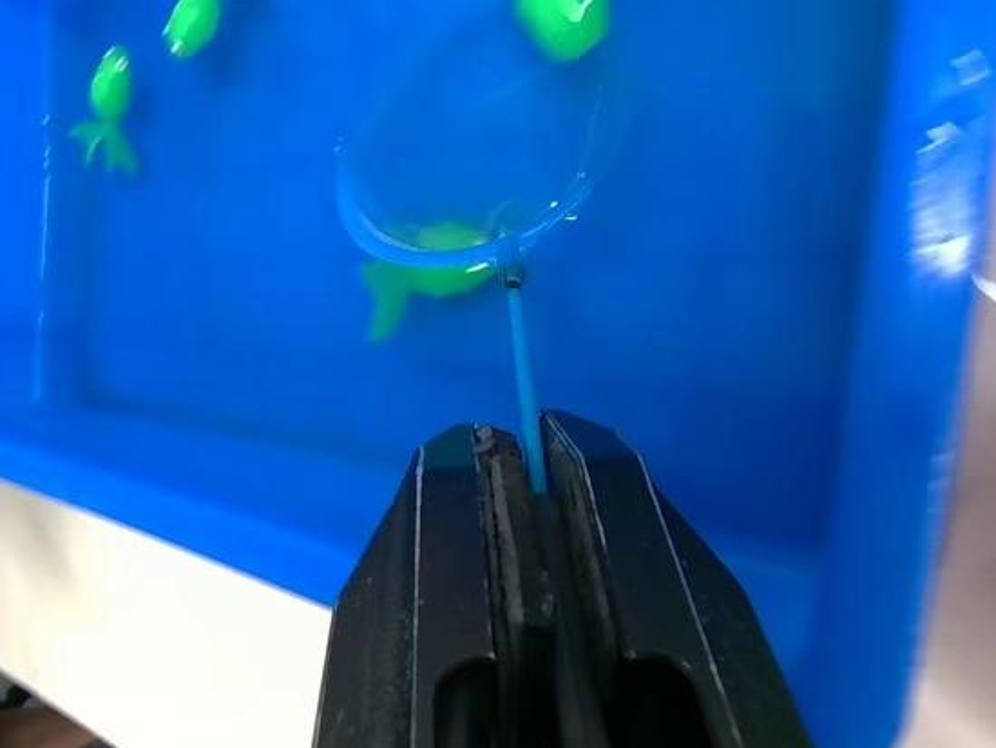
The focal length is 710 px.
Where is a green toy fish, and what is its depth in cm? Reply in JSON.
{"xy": [192, 26], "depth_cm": 19.2}
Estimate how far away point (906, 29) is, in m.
0.080
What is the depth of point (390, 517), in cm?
7.2
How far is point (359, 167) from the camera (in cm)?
17.1
